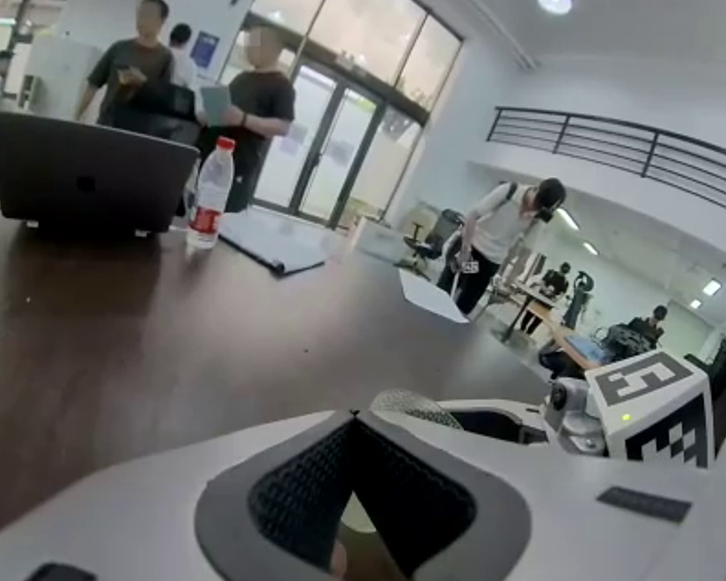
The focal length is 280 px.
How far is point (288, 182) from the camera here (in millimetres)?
3874

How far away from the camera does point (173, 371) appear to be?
0.829 feet

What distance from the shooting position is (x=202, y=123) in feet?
3.78

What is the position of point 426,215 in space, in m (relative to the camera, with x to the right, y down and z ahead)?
(1.046, -1.230, 4.398)

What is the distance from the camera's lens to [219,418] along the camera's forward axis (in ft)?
0.77

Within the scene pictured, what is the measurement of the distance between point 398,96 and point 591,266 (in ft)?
13.85

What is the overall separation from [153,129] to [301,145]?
295.6 centimetres

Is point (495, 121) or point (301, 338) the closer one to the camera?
point (301, 338)

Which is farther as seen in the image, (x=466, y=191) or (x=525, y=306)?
(x=466, y=191)

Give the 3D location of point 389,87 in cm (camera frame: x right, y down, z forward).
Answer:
(43.9, -312.8, 364.5)

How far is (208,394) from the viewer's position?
0.826 feet

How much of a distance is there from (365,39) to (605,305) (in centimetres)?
550.1

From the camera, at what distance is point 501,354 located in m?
0.70

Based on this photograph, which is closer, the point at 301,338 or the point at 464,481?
the point at 464,481

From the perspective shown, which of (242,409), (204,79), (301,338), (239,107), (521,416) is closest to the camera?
(521,416)

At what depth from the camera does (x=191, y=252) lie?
480mm

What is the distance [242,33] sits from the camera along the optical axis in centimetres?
250.3

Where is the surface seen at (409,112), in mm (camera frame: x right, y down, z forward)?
(783, -2871, 3963)

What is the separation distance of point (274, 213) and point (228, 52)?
7.496 ft

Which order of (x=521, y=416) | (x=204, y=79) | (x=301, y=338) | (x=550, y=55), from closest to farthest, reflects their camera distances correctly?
(x=521, y=416) → (x=301, y=338) → (x=204, y=79) → (x=550, y=55)

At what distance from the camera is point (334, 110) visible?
11.794ft

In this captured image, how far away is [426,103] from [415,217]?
1954mm

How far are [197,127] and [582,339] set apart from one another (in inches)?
92.48
